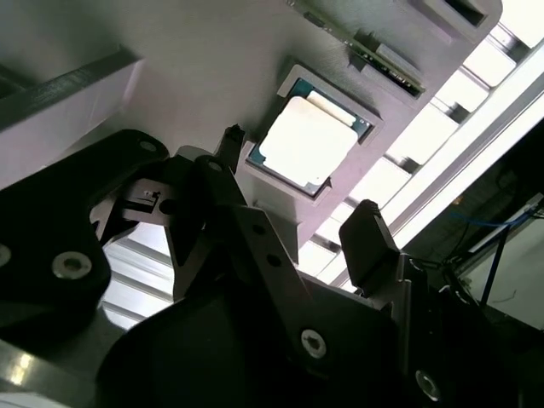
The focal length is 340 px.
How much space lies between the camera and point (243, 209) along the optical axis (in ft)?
0.311

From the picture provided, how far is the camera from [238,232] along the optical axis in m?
0.086

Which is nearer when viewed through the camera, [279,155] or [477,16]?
[477,16]

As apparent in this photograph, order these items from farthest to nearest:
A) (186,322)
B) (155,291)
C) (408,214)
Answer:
(155,291) → (408,214) → (186,322)

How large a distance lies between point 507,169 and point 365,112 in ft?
3.652

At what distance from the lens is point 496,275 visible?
3.806ft

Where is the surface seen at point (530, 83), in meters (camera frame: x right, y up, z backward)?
(0.140, 0.065, -0.181)

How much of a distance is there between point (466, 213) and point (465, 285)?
0.256 m

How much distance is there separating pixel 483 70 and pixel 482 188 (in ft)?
3.537

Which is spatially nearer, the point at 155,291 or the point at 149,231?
the point at 149,231

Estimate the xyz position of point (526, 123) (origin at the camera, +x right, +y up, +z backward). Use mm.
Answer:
(147, 46, -193)

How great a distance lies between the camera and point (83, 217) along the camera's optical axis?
72mm

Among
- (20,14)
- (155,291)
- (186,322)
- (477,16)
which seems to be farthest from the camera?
(155,291)

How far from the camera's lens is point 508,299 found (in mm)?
1227

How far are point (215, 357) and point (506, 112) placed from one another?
0.687 feet

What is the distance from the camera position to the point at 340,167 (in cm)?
20.4

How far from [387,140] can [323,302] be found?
13.7 cm

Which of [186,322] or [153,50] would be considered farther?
[153,50]

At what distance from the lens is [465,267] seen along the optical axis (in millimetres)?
1149

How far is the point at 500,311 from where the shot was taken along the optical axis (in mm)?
1265

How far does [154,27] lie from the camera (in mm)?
165

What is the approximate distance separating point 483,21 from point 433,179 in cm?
9.8

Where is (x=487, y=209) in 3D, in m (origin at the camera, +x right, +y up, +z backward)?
(0.725, -0.017, -1.129)
